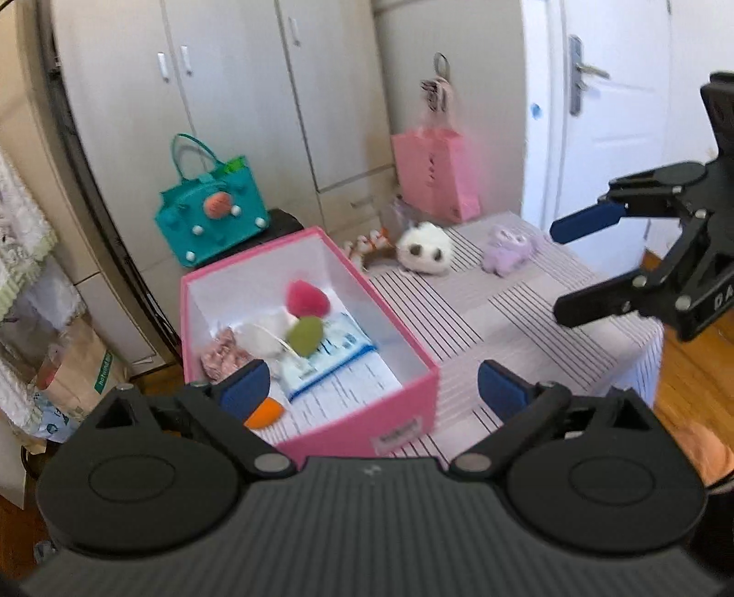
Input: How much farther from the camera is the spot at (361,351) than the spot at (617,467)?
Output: 36cm.
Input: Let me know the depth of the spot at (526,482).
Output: 5cm.
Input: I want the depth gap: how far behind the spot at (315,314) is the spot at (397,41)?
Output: 53cm.
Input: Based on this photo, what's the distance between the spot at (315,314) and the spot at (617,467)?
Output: 44cm.
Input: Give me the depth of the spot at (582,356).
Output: 37cm.
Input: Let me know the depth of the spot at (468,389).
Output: 36cm.
